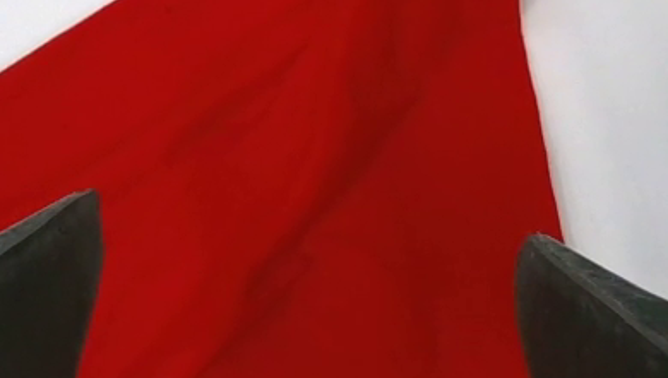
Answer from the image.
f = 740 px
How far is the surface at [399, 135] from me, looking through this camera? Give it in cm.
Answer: 31.2 cm.
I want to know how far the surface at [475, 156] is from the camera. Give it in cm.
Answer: 29.8 cm.
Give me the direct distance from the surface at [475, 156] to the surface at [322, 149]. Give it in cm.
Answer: 6.6 cm.
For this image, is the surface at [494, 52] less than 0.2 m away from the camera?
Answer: No.
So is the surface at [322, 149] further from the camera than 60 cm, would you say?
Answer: No.
